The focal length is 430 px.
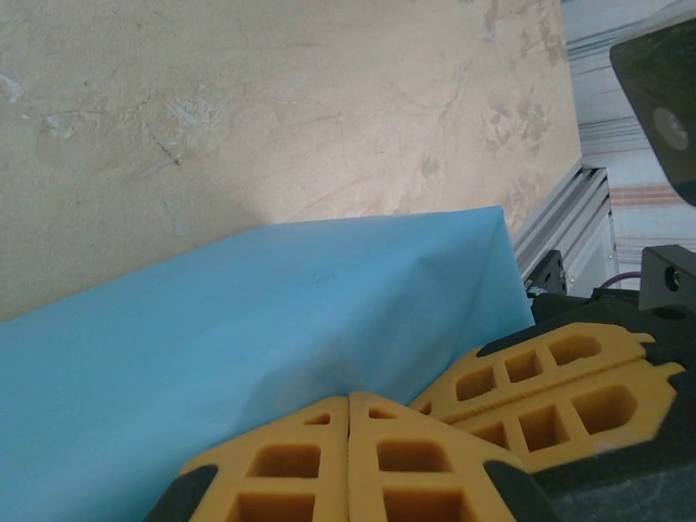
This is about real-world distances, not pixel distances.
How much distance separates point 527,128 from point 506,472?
0.469 meters

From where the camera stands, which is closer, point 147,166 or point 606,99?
point 147,166

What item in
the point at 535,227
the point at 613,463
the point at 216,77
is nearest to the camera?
the point at 613,463

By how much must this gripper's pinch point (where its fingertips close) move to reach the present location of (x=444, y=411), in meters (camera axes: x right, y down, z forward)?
(0.023, 0.001, 0.004)

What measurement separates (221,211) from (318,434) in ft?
0.579

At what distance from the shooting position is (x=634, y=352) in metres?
0.086

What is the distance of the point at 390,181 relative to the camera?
318mm

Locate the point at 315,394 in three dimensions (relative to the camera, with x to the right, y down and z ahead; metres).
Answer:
(-0.006, 0.028, 0.086)

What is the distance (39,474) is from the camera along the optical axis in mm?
63

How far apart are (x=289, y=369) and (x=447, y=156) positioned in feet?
1.040

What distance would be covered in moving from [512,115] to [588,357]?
396 millimetres

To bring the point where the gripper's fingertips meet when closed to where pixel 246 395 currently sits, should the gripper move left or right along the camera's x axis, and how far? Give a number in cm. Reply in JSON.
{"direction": "left", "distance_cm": 1.9}

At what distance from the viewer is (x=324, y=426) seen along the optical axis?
0.248ft

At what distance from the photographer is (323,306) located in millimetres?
93

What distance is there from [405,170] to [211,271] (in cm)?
21.3

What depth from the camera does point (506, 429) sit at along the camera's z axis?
8.5 centimetres

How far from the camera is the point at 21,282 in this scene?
0.565 feet

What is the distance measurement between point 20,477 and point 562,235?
0.583 m

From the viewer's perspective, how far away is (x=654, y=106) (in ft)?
0.296

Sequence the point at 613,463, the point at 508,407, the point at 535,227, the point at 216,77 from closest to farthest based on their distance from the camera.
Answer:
the point at 613,463 < the point at 508,407 < the point at 216,77 < the point at 535,227

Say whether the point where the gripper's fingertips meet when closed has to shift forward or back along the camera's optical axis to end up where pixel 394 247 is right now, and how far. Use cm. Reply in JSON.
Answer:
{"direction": "forward", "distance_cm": 1.9}

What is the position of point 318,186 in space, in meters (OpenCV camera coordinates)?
(-0.016, -0.046, 0.271)

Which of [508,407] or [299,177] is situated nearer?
[508,407]

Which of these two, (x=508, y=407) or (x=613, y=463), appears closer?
(x=613, y=463)

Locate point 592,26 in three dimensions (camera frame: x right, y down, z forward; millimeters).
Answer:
(324, -302, 547)

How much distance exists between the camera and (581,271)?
0.590 metres

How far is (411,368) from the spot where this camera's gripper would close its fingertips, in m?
0.021
